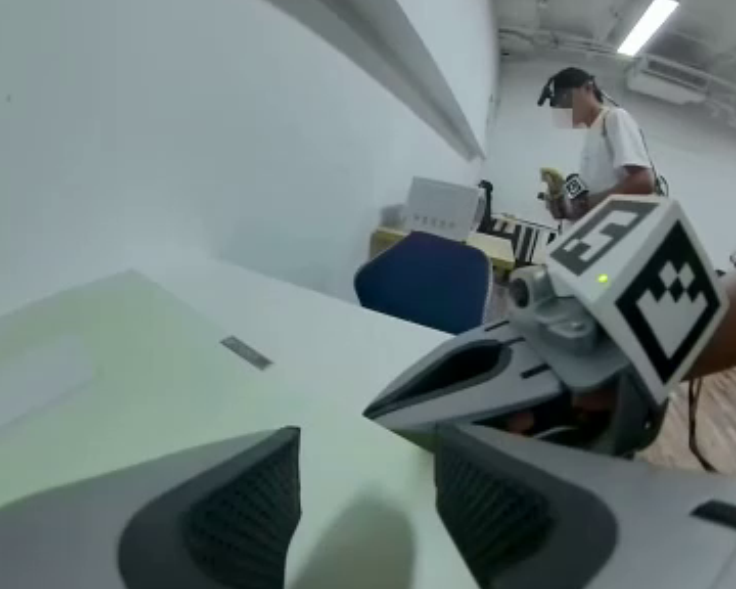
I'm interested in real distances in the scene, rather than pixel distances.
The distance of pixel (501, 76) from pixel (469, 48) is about 117.0 inches.
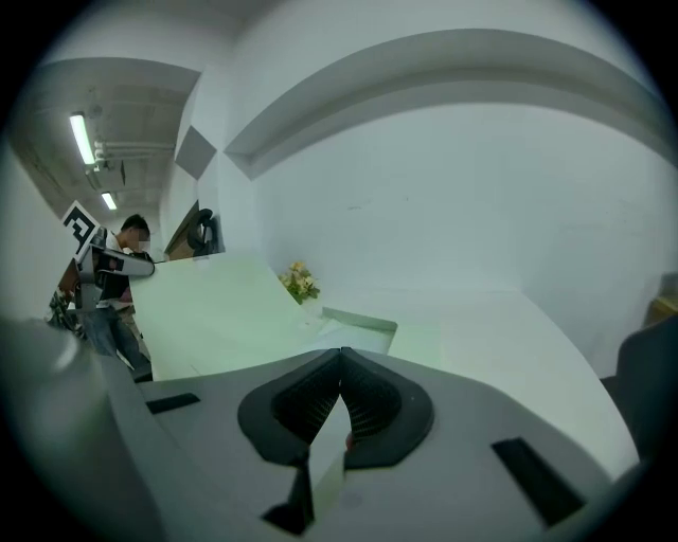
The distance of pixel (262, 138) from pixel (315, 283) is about 28.5 inches.
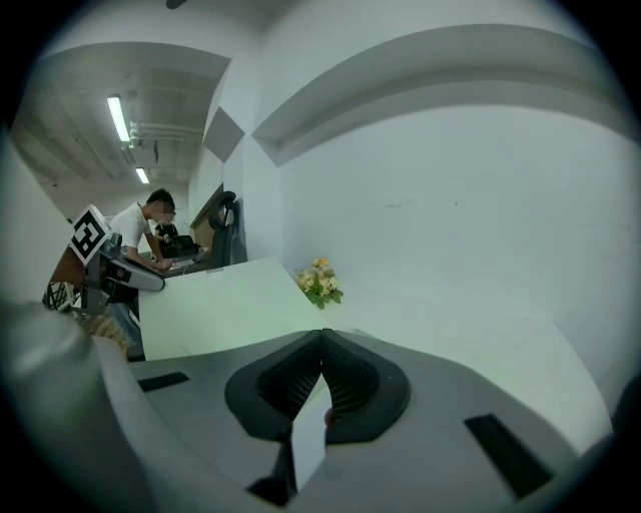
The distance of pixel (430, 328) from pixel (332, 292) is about 12.0 inches.
